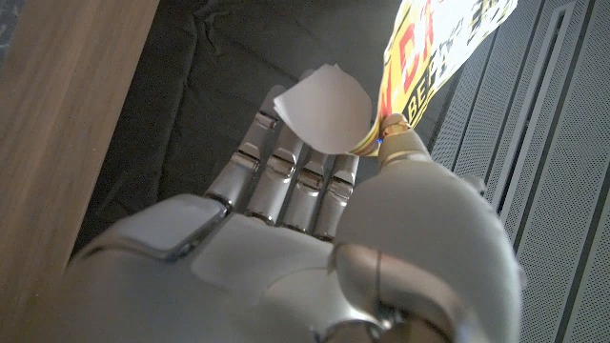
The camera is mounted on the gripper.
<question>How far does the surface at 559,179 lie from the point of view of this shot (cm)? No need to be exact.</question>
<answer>~95 centimetres</answer>
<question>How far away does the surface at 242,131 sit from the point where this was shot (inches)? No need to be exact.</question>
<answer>~19 inches</answer>
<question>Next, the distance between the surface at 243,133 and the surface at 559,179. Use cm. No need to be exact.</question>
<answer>~136 centimetres</answer>
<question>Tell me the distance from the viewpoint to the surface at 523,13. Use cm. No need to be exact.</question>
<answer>~118 centimetres</answer>
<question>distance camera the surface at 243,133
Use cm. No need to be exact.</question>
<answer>~49 centimetres</answer>
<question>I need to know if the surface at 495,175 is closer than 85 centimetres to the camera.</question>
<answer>no</answer>
